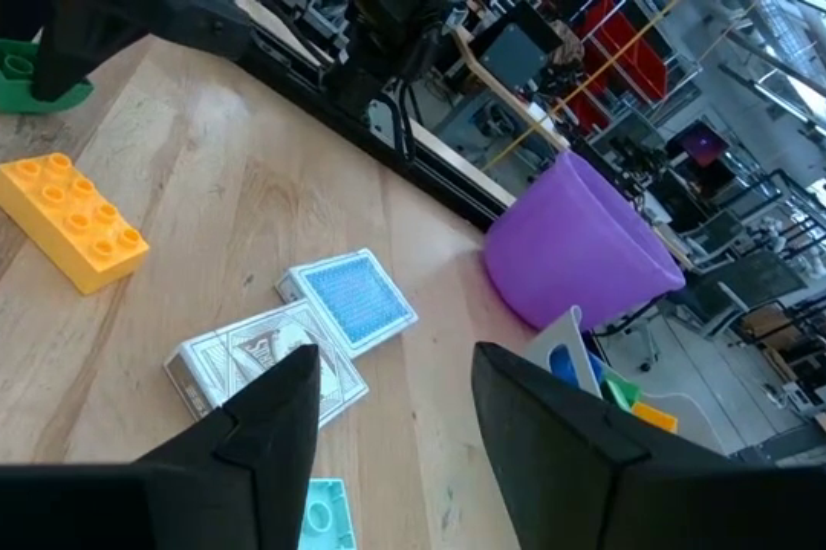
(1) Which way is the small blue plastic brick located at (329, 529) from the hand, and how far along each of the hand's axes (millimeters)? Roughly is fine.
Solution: The move is 19 millimetres to the left, 123 millimetres down and 67 millimetres forward.
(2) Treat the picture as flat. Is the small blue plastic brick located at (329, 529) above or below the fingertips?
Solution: In the picture, the small blue plastic brick located at (329, 529) is below the fingertips.
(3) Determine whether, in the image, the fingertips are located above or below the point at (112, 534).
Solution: In the image, the fingertips are above the point at (112, 534).
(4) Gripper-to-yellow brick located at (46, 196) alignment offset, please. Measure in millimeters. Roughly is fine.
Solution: 139 millimetres to the left and 14 millimetres up.
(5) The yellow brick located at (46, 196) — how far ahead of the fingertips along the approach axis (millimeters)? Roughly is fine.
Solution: Approx. 112 millimetres.
